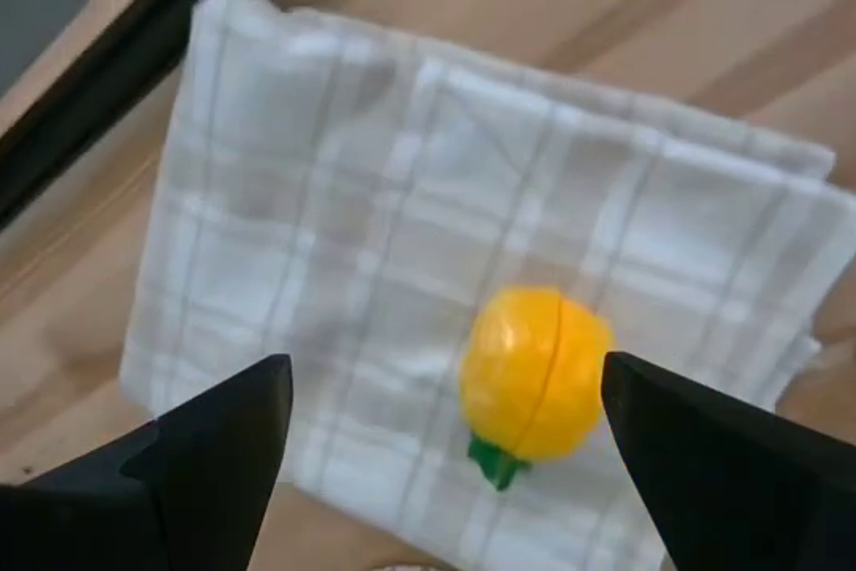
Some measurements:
forward distance from the gripper tips along the approach axis to the white cloth at <362, 206>:
10 cm
estimated depth of the lemon at <536, 376>:
15 cm
the white cloth at <362, 206> lateral position vs fingertips:
left: 3 cm
Image-frame vertical shift to point the fingers at the lemon at <536, 376>:
down
Own-frame vertical gripper shift toward the white cloth at <362, 206>:
up
the lemon at <536, 376> left-right relation to gripper:
right
